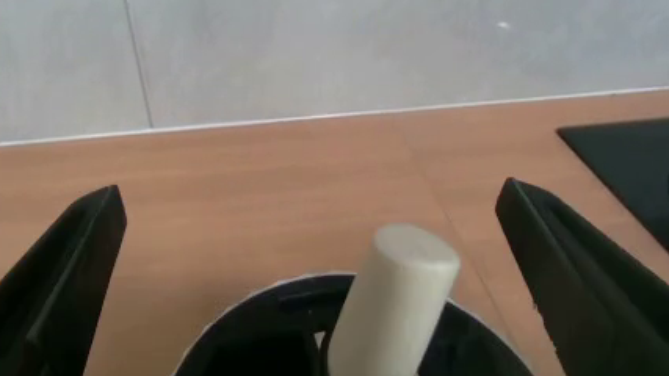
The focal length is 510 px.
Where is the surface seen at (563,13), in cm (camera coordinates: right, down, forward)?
(28.2, -21.7, 68.2)

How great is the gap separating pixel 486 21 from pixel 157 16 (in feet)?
1.296

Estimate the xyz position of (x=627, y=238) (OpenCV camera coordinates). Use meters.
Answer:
(0.303, 0.054, 0.560)

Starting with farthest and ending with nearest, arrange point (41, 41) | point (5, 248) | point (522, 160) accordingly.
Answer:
point (522, 160) → point (41, 41) → point (5, 248)

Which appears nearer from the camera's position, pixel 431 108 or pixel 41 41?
pixel 41 41

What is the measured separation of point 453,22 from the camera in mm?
649

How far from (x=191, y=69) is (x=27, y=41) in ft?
0.596

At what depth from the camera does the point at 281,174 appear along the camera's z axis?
574mm

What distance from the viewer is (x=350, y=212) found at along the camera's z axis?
539 millimetres

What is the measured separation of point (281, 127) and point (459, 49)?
248mm

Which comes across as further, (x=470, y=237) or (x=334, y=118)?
(x=334, y=118)

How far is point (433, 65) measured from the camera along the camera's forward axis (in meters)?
0.683

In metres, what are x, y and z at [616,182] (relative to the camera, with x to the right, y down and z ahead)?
(0.326, -0.005, 0.630)

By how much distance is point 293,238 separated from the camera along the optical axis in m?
0.497

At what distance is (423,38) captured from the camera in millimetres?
653

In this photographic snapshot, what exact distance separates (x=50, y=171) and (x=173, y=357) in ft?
0.945

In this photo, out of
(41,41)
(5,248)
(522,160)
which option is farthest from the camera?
(522,160)

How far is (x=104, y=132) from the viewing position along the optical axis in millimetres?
612

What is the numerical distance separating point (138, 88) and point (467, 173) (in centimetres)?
40.7

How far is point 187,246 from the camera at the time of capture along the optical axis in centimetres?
47.1

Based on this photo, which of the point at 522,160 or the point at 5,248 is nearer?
the point at 5,248

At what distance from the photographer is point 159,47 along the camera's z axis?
22.61 inches

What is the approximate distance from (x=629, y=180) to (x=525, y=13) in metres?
0.237
